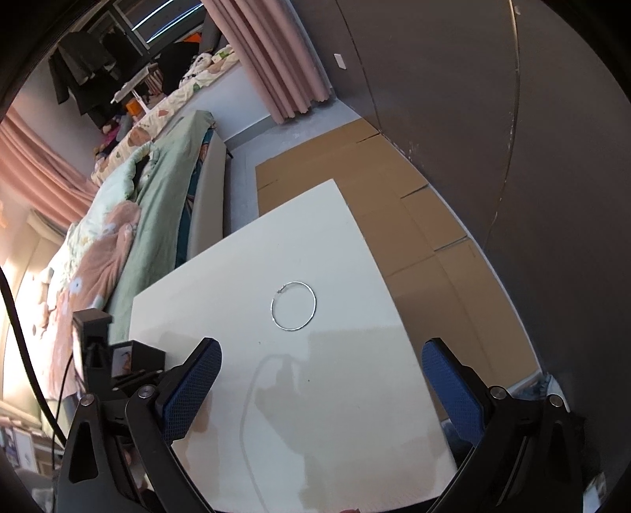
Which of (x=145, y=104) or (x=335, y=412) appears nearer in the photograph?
(x=335, y=412)

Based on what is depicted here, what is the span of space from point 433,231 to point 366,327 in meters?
0.609

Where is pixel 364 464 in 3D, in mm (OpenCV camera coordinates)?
(37, 153, 146)

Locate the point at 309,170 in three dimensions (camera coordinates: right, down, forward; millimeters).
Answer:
(-44, -472, 1063)

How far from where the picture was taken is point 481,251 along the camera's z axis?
0.598 metres

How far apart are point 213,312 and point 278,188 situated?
922mm

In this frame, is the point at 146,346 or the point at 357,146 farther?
the point at 357,146

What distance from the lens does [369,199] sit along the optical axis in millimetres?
846

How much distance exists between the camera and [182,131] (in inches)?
36.62

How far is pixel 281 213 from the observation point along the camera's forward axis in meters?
0.313

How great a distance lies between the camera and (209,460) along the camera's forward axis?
189mm

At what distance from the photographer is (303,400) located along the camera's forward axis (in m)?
0.193

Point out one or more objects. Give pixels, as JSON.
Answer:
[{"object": "thin silver hoop bracelet", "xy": [294, 305]}]

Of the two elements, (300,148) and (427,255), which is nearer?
(427,255)

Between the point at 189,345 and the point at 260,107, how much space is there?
1.626 m

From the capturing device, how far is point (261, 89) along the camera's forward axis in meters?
1.101

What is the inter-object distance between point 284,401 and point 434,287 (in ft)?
1.805

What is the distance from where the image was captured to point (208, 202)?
89.3 cm
